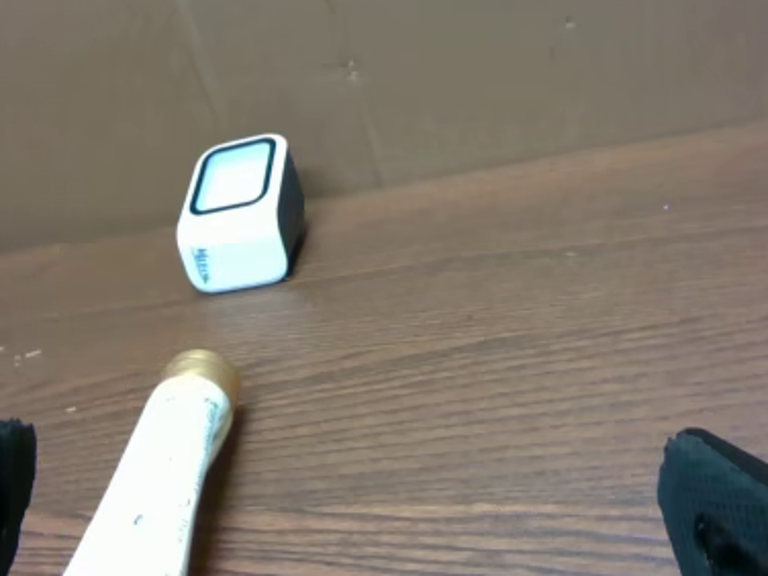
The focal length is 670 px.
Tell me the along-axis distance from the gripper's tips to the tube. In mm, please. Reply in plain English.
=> About 128 mm.
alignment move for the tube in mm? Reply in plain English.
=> 94 mm to the left and 182 mm down should do it.
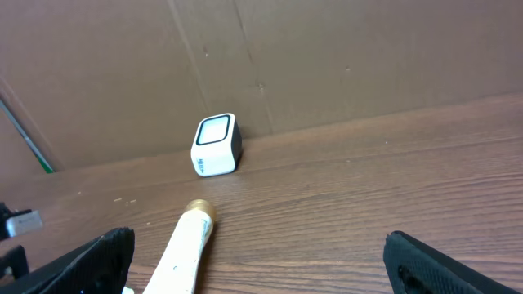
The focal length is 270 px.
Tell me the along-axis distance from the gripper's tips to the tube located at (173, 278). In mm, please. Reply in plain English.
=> About 130 mm.
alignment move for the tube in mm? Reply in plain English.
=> 95 mm to the left and 182 mm down should do it.
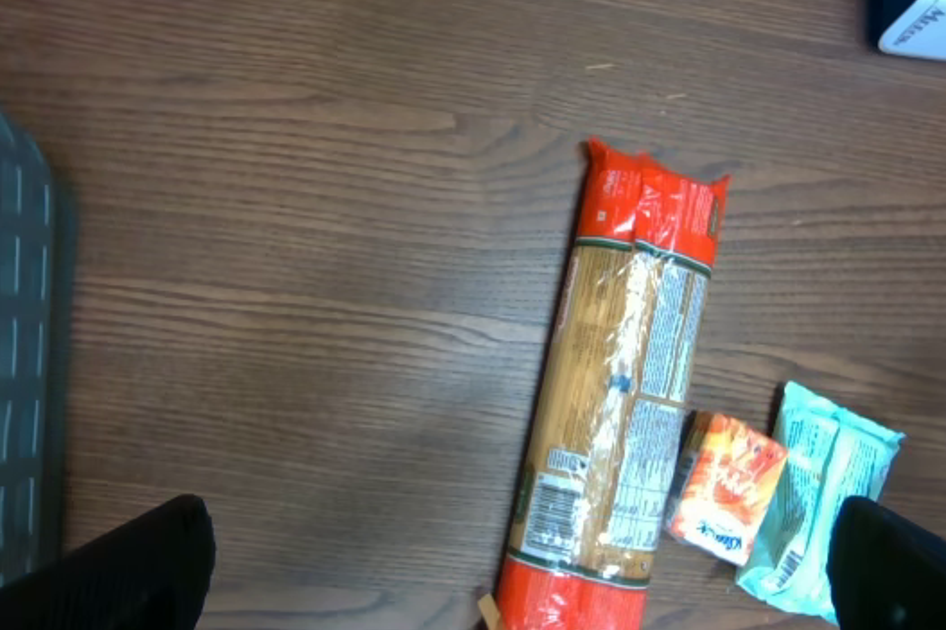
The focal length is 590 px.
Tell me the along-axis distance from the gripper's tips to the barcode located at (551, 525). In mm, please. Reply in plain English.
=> About 165 mm.
